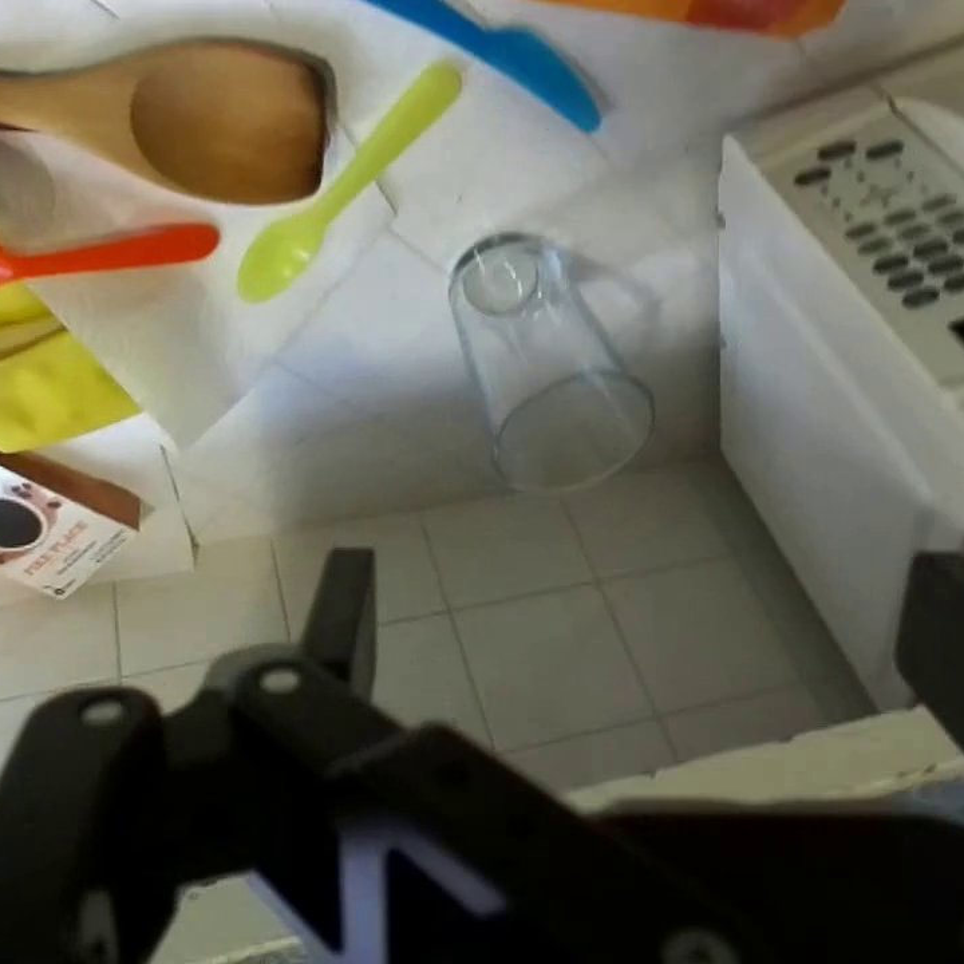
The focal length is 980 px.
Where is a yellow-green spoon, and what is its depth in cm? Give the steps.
Location: (284, 249)
Edge pixels: (239, 294), (460, 73)
Apparent size = sqrt((460 - 239)**2 + (294 - 73)**2) = 313 px
Physical size ~ 15.7 cm
Depth = focal length * physical size / apparent size = 980 * 15.7 / 313 = 49.2 cm
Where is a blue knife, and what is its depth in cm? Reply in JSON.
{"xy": [510, 48], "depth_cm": 46.4}
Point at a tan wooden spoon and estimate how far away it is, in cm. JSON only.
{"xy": [201, 111], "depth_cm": 43.2}
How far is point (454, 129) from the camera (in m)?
0.494
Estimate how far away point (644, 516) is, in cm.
72.4
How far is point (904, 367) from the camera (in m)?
0.412
